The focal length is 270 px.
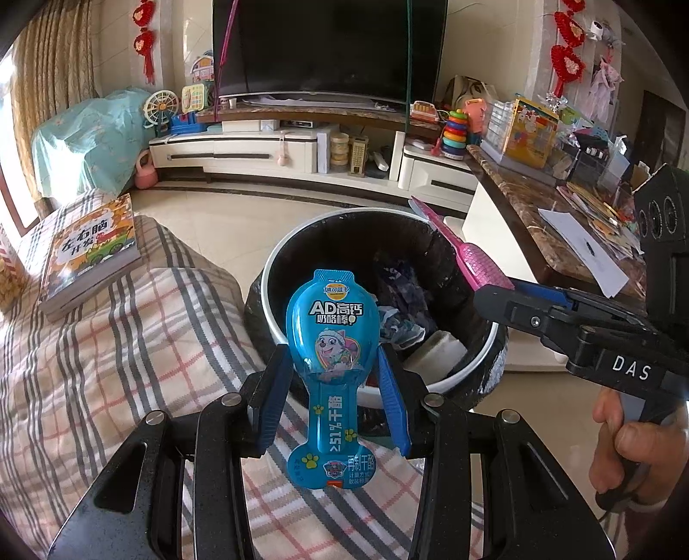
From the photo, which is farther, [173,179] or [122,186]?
[173,179]

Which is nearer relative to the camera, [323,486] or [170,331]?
[323,486]

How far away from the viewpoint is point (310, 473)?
88mm

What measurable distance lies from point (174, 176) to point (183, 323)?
1716mm

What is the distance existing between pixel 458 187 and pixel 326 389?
4.107 feet

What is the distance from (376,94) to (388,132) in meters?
0.254

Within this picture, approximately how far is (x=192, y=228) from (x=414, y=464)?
4.188ft

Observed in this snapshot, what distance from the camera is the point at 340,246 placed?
289 mm

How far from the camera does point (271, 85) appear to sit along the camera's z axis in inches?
43.85

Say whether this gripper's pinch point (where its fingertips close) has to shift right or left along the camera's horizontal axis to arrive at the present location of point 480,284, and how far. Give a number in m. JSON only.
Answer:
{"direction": "right", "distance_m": 0.084}

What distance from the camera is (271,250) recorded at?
1046 millimetres

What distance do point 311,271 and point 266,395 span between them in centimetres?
19.9

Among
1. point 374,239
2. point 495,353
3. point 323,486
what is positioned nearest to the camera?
point 323,486

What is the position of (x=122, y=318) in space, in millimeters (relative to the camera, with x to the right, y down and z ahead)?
(-190, 32, 187)

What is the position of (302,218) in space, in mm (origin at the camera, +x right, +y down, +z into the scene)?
(-131, -300, 1193)

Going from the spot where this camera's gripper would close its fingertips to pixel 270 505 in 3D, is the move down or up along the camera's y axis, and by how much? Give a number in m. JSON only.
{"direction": "down", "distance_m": 0.096}

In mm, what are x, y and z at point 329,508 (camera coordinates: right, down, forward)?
(-1, 130, 113)

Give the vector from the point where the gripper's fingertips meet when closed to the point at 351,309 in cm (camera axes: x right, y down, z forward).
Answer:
(0.9, -2.3, -0.9)

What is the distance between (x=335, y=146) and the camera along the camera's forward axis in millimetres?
1165

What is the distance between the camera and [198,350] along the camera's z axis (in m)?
0.171

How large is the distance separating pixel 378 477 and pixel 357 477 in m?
0.063

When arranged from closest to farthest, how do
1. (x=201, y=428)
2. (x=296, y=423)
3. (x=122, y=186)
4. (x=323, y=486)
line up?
1. (x=201, y=428)
2. (x=323, y=486)
3. (x=296, y=423)
4. (x=122, y=186)

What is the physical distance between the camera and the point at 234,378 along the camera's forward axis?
0.158 metres

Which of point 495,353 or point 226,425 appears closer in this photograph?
point 226,425

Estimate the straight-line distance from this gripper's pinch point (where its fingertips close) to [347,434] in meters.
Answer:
0.044

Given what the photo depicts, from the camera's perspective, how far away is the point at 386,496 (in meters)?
0.121

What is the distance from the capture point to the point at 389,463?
144 millimetres
